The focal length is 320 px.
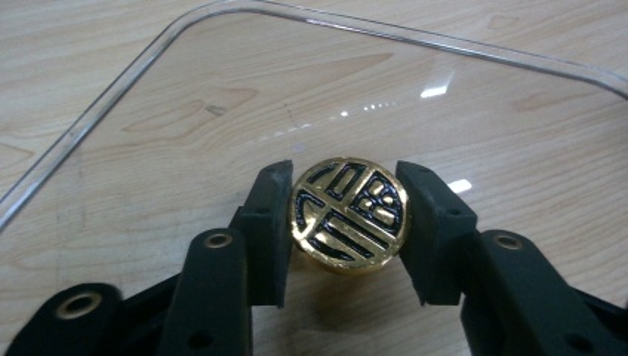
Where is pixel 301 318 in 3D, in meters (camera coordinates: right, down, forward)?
(-0.004, 0.045, 0.102)

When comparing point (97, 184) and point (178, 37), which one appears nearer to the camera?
point (97, 184)

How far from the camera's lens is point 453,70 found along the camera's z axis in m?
0.16

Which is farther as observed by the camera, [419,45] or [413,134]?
[419,45]

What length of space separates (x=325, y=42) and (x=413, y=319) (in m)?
0.14

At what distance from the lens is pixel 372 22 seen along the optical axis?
7.09 inches

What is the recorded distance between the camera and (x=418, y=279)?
8.3 centimetres

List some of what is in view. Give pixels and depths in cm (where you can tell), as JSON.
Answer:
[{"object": "gold coin", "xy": [348, 214], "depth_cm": 8.6}, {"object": "clear lid", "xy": [222, 95]}]

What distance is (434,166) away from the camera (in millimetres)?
131

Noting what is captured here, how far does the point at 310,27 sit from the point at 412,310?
150 mm

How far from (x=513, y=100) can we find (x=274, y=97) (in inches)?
4.40

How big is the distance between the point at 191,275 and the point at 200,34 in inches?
6.09

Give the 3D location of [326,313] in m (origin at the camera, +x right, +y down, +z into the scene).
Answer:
(0.005, 0.044, 0.103)

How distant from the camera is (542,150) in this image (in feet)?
0.44

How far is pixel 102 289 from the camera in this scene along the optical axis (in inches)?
2.35

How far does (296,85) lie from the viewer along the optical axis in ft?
0.51

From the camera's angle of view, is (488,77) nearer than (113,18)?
Yes

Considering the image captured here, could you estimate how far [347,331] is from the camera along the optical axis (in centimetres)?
10.0
